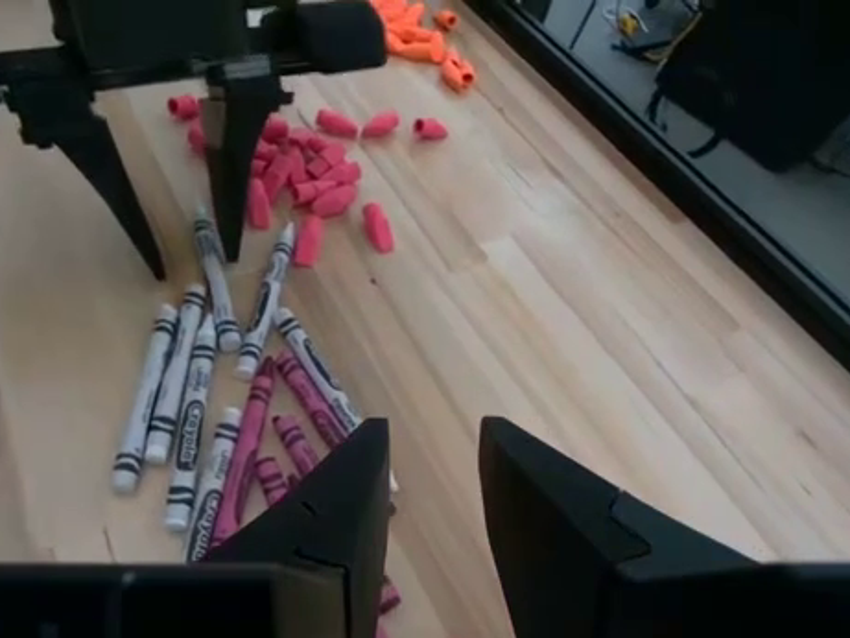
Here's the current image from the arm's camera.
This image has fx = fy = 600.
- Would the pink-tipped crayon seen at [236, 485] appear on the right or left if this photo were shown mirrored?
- Right
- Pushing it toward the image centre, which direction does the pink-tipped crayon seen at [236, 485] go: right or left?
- Right
